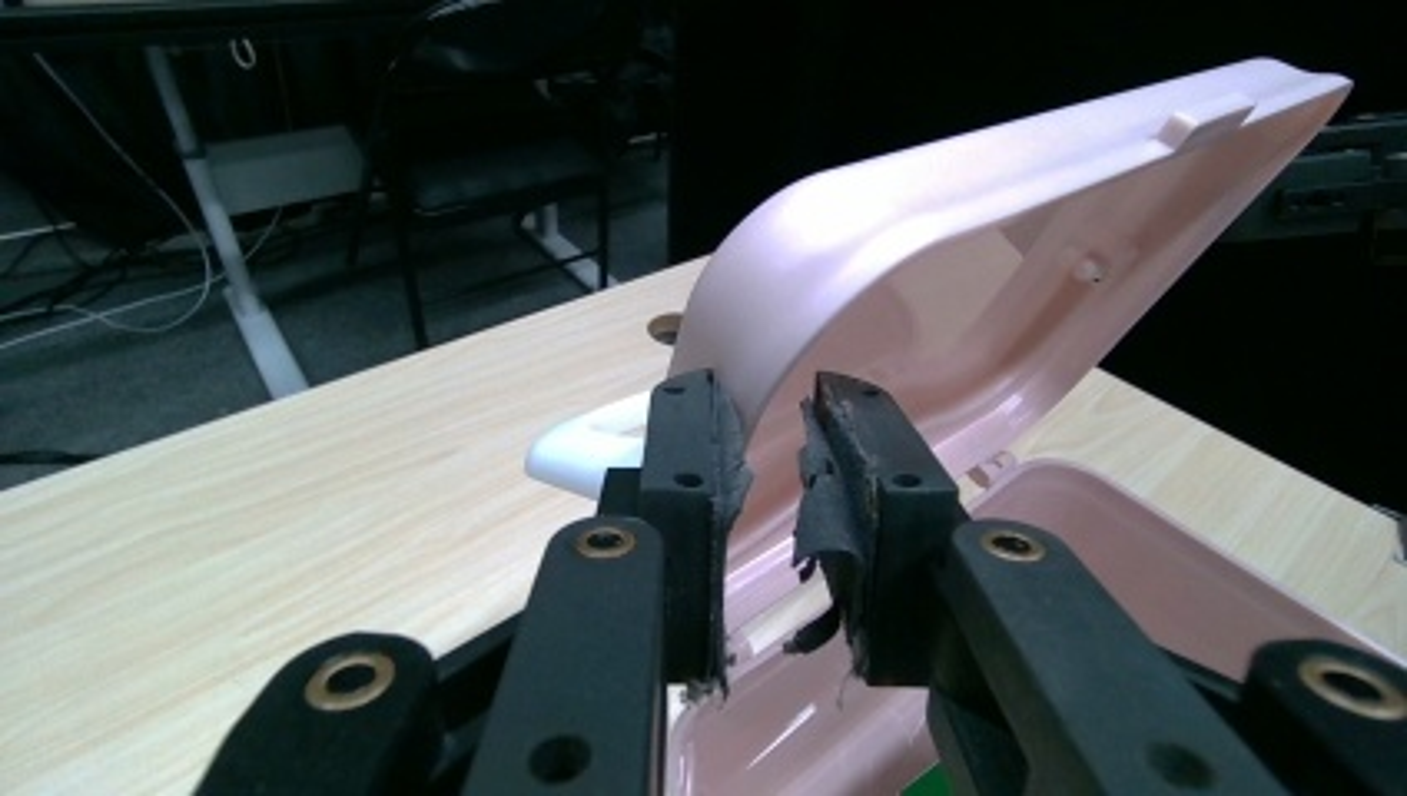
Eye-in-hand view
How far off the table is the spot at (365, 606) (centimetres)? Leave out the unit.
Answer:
0.0
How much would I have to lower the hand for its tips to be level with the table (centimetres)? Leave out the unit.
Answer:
24.9
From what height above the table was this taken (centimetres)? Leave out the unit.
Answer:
32.6
